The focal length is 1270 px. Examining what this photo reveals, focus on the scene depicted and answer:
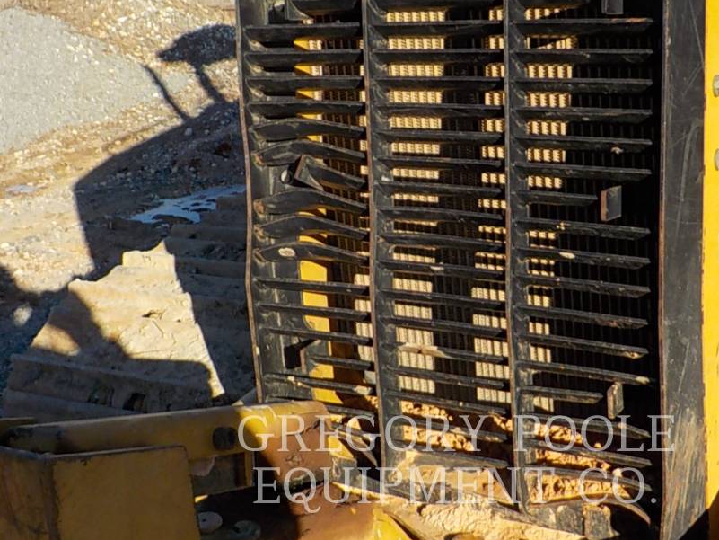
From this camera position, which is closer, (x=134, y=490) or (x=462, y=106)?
(x=134, y=490)

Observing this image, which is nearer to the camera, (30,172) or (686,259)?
(686,259)

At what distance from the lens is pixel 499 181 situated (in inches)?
115

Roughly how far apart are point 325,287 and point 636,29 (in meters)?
1.07

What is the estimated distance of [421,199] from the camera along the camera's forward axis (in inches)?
120

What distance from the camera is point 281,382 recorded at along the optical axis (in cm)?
335

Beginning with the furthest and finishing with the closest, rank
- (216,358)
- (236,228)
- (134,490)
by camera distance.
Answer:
(236,228), (216,358), (134,490)

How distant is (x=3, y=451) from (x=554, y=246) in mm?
1280

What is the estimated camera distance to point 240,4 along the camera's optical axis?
3.14 metres

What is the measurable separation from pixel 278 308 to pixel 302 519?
639 mm

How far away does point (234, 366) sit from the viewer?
4.32 m

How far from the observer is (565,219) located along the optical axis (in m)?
2.82

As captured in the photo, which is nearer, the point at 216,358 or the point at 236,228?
the point at 216,358

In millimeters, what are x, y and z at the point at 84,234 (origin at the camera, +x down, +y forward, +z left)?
(-275, 9946, 2122)

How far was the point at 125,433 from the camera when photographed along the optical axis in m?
2.75

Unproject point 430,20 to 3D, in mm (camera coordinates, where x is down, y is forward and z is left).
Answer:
(-581, 2926, -165)

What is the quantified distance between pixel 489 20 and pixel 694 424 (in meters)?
1.01

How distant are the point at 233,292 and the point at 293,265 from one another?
4.32ft

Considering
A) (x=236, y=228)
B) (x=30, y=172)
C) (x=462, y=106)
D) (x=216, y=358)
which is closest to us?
(x=462, y=106)

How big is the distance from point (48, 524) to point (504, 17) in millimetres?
1383

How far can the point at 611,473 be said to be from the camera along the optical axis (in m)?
2.92

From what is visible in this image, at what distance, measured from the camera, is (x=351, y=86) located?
3006mm

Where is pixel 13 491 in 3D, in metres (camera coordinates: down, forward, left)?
(0.39, 2.29, 0.61)
